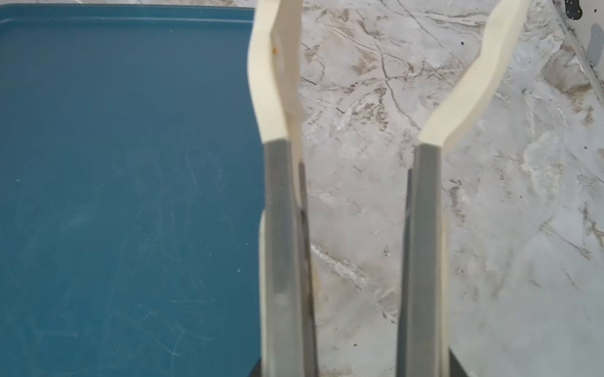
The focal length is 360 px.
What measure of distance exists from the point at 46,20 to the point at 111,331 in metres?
0.271

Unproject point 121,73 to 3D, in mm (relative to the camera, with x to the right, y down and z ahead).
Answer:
(-145, -90, 318)

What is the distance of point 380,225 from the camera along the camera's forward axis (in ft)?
0.847

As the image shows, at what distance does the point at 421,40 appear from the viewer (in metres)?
0.331

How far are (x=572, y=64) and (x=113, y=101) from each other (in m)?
0.418

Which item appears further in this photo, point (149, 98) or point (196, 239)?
point (149, 98)

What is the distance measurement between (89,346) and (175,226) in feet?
0.245

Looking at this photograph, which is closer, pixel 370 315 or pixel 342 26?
pixel 370 315

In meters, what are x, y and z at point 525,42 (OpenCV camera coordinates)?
(0.228, -0.139, 0.326)

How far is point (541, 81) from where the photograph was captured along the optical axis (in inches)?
12.02

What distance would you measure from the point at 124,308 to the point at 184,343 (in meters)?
0.043

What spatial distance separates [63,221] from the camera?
0.870ft

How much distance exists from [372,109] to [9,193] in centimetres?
26.3

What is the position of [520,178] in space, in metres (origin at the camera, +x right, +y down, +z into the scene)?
(0.177, -0.008, 0.266)

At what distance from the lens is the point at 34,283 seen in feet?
0.819

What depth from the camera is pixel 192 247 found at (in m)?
0.253

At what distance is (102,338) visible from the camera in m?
0.235

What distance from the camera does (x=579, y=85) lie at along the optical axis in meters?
0.301

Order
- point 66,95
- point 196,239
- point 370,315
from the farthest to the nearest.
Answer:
point 66,95 → point 196,239 → point 370,315

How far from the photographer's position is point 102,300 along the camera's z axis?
243 millimetres

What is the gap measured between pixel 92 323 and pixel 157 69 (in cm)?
18.6

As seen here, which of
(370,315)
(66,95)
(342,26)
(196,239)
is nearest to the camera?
(370,315)
